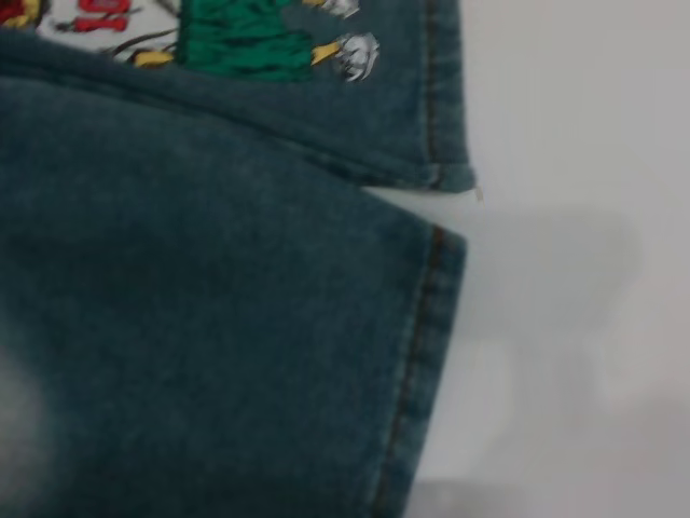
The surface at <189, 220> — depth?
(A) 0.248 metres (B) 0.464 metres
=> A
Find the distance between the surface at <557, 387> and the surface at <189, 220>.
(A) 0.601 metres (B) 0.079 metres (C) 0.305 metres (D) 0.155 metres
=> D
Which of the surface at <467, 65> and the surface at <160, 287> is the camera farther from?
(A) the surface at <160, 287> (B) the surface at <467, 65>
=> B
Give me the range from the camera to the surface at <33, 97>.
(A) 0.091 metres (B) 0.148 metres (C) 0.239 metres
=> C
